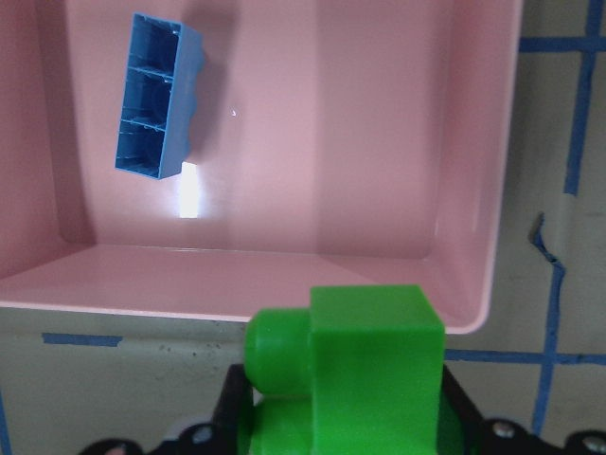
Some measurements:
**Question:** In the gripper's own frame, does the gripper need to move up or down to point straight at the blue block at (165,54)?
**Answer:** up

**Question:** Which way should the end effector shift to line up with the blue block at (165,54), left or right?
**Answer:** left

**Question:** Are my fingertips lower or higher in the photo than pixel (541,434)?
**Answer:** higher

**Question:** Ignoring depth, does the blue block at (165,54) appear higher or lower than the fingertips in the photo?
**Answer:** higher

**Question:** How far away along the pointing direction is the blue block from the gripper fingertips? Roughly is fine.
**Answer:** 151 mm

